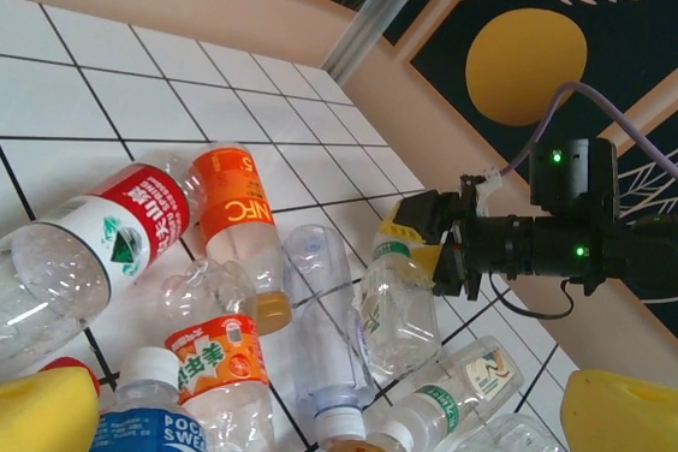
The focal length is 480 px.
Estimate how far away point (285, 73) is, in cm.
75.2
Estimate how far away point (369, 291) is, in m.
0.469
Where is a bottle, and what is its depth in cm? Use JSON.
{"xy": [16, 303], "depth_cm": 22.2}
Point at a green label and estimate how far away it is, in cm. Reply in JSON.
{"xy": [440, 396], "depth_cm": 36.8}
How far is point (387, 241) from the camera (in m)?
0.502
